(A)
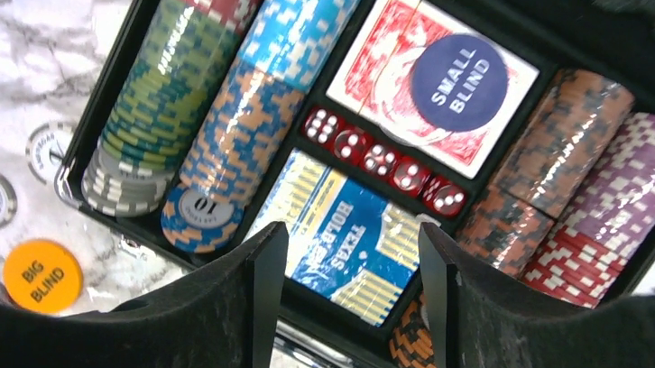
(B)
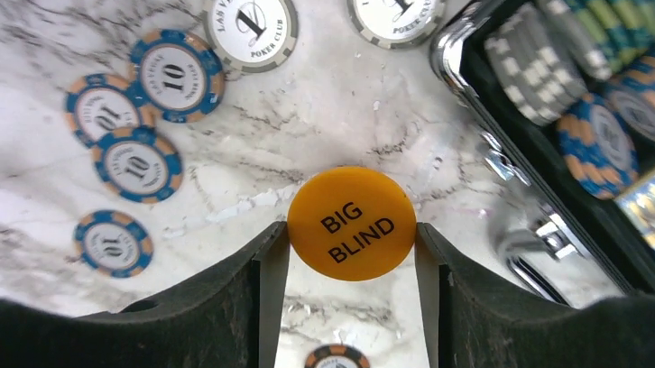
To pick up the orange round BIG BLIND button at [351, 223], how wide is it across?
4.8 centimetres
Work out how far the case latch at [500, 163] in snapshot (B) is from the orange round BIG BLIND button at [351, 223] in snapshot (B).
6.2 centimetres
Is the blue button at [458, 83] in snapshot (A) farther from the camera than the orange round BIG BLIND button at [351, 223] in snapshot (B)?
yep
